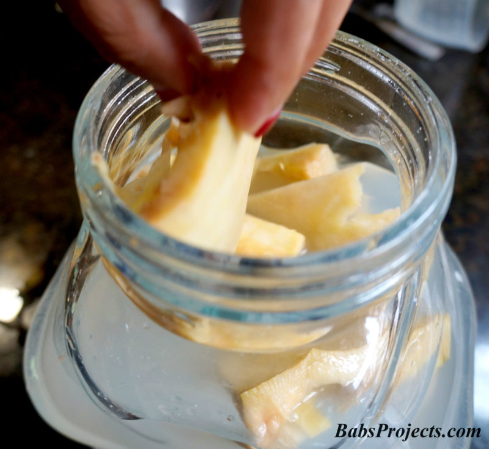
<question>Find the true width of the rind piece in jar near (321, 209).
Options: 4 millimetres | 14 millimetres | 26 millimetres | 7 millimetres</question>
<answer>26 millimetres</answer>
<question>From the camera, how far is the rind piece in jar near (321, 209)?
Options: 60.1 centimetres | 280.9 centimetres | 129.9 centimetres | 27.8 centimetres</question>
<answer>27.8 centimetres</answer>
